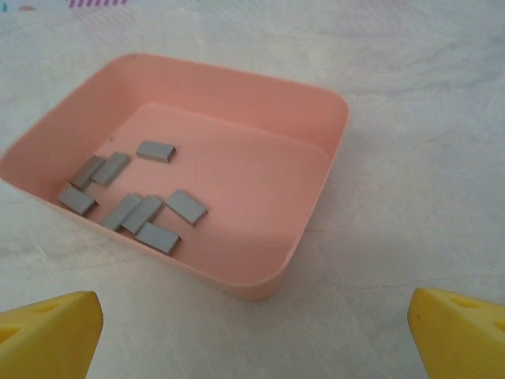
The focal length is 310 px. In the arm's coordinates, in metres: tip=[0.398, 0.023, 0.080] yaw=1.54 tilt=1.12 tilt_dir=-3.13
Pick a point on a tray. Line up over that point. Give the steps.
Tray: at (237, 91)
Where the gripper would land: (264, 352)
Offset right in the image: about -0.013 m
Offset up in the image: about 0.160 m
Image right, in the arm's axes = (cos(yaw), sin(yaw)) = (cos(1.54), sin(1.54)) = (0.031, 1.000)
Image up, in the arm's axes = (-sin(yaw), cos(yaw)) = (-1.000, 0.031)
Move = offset right * image right + offset up * image up = -0.013 * (0.031, 1.000) + 0.160 * (-1.000, 0.031) = (-0.160, -0.008) m
Goal = tip + move = (0.398, 0.023) + (-0.160, -0.008) = (0.238, 0.015) m
Length of the move = sqrt((-0.160)^2 + (-0.008)^2) = 0.160 m
Lined up before the move (within 0.02 m)? 0.160 >= 0.02, so no
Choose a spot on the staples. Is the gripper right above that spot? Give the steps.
Staples: at (143, 213)
Where the gripper would land: (264, 352)
Offset right in the image: about -0.075 m
Offset up in the image: about 0.081 m
Image right, in the arm's axes = (cos(yaw), sin(yaw)) = (cos(1.54), sin(1.54)) = (0.031, 1.000)
Image up, in the arm's axes = (-sin(yaw), cos(yaw)) = (-1.000, 0.031)
Move = offset right * image right + offset up * image up = -0.075 * (0.031, 1.000) + 0.081 * (-1.000, 0.031) = (-0.083, -0.072) m
Goal = tip + move = (0.398, 0.023) + (-0.083, -0.072) = (0.315, -0.049) m
Length of the move = sqrt((-0.083)^2 + (-0.072)^2) = 0.110 m
Lined up (within 0.02 m)? 0.110 >= 0.02, so no
